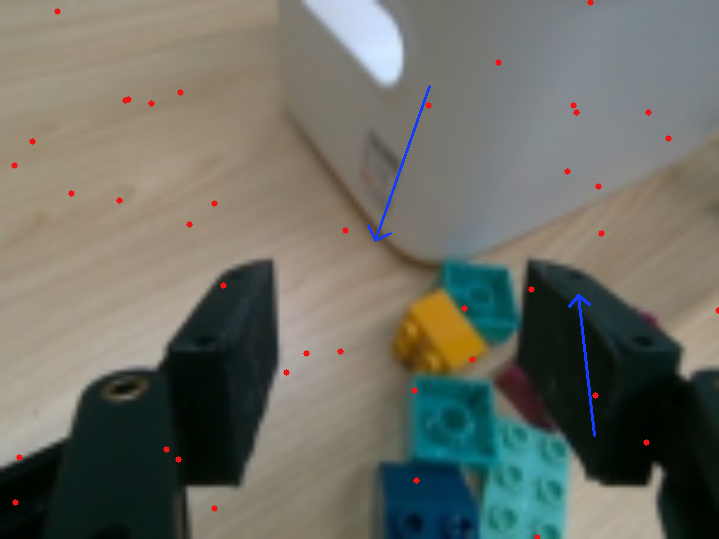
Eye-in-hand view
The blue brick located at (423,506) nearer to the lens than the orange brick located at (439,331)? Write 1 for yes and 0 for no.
1
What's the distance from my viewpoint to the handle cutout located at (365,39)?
20.4 cm
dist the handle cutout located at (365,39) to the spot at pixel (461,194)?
7.7 cm
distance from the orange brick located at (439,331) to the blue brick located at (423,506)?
6.5 cm
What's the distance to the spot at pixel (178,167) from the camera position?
26.5 cm
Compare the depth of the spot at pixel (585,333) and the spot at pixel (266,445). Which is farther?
the spot at pixel (266,445)
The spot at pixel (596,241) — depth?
28.1 cm
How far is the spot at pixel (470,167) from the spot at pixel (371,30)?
7.9 cm
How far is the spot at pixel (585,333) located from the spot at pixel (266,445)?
14.7 cm
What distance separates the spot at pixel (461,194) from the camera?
19.6 cm
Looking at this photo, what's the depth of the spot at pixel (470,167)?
18.3 cm
